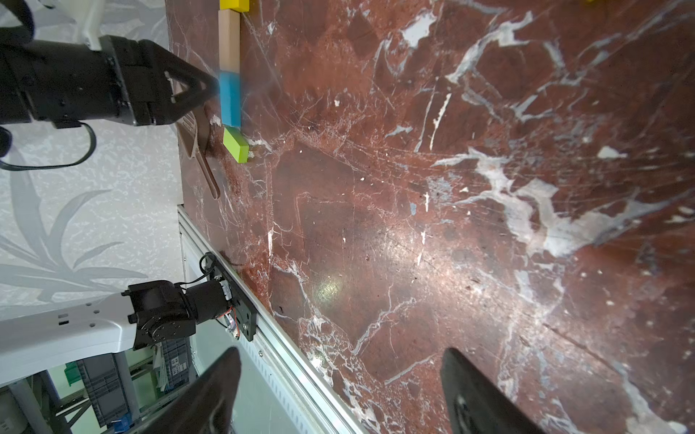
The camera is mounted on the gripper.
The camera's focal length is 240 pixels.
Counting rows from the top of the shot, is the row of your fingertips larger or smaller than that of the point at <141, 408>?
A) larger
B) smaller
B
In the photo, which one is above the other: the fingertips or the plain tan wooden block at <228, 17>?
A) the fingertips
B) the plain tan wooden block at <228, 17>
B
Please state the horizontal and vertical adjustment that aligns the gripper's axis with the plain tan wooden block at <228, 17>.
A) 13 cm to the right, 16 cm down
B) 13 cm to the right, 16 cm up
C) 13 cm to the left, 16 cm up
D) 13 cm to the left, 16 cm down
C
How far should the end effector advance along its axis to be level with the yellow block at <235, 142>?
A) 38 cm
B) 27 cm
B
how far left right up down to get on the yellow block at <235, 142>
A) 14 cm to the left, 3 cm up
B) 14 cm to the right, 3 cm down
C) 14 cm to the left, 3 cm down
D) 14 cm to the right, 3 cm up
A
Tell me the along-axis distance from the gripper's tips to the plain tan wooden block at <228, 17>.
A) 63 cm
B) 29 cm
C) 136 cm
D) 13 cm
B
